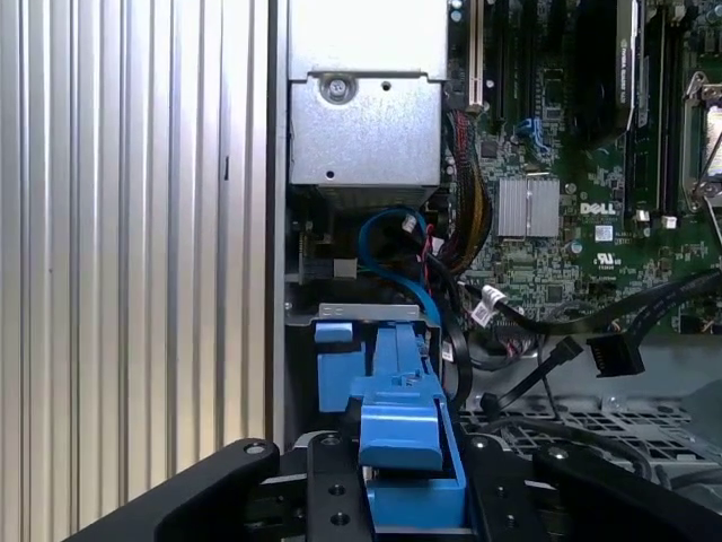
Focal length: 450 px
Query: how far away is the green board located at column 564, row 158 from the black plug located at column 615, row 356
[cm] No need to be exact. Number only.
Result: 22
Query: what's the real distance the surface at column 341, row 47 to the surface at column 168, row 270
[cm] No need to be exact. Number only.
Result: 24
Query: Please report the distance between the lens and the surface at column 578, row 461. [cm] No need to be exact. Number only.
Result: 11
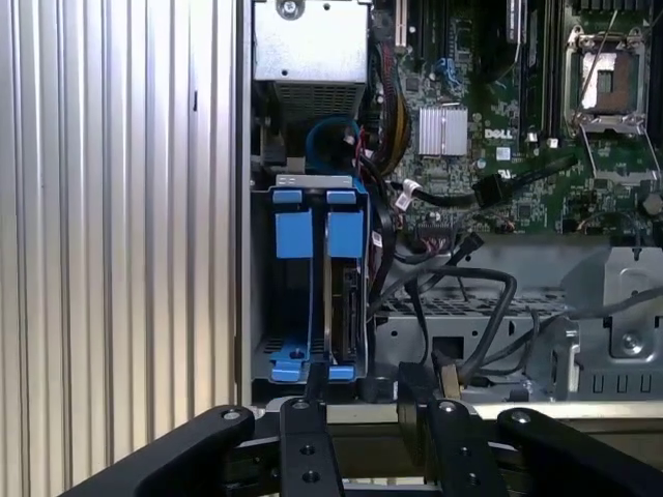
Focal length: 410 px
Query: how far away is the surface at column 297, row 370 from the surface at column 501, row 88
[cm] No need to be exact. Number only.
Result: 31
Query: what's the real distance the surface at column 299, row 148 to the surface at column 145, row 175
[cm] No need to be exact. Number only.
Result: 17
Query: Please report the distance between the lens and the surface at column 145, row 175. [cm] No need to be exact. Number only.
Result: 39
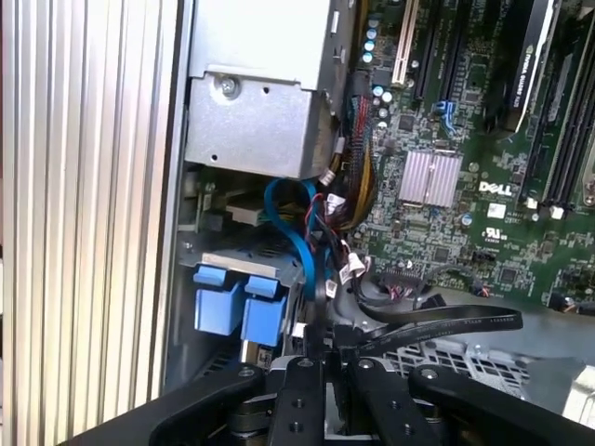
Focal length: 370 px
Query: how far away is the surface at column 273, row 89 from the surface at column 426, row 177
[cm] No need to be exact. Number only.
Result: 17
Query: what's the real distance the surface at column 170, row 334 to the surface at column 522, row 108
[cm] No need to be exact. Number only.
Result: 26
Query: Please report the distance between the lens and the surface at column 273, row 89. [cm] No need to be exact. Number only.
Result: 18
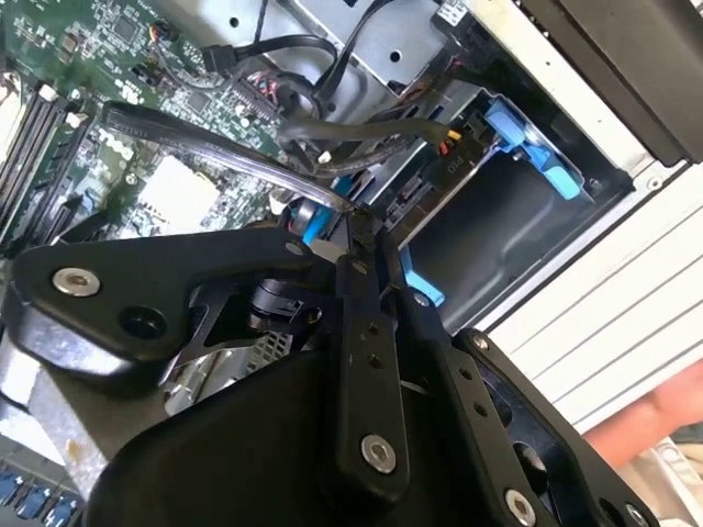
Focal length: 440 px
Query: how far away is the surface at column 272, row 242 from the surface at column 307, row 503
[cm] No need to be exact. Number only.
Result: 6
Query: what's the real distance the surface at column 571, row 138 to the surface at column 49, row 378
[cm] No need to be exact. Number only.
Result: 17
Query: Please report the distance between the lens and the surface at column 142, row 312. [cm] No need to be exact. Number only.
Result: 7
